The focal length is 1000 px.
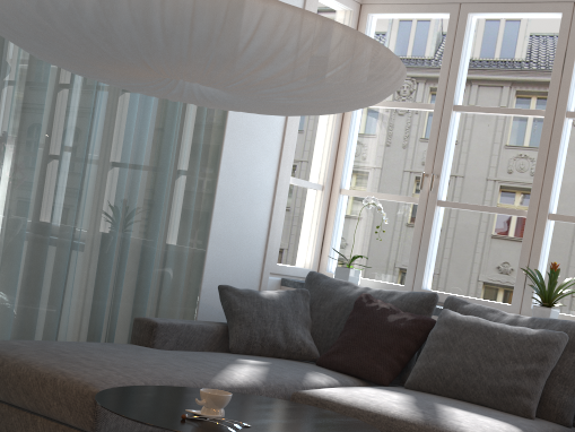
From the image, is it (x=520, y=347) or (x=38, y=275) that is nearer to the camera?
(x=520, y=347)

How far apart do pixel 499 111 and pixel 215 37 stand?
111 inches

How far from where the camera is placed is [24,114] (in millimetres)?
4445

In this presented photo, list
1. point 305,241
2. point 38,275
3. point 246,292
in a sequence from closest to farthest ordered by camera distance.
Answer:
point 38,275
point 246,292
point 305,241

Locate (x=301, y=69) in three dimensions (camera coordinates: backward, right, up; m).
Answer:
(-3.08, 0.04, 0.43)

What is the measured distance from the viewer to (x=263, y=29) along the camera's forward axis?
2899 mm

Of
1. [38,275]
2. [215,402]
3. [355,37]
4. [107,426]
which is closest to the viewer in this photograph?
[215,402]

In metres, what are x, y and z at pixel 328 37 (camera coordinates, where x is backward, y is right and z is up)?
(-2.99, 0.12, 0.51)

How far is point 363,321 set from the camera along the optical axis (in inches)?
189

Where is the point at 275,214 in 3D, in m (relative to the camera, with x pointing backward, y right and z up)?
(-5.69, -0.07, 0.01)

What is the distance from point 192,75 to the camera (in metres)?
3.19

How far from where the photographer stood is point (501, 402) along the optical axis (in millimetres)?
4161

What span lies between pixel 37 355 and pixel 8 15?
1294mm

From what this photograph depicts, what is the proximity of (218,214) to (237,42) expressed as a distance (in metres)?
2.49

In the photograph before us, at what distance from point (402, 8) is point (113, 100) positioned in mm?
1943

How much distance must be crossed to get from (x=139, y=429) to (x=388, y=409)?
3.19ft

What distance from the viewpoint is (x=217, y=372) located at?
404 cm

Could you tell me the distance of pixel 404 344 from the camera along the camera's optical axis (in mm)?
4618

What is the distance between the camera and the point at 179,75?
127 inches

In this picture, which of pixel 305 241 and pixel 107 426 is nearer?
pixel 107 426

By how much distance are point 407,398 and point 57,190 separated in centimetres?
180

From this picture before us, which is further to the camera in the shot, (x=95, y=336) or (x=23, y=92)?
(x=95, y=336)

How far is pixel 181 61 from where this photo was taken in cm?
308
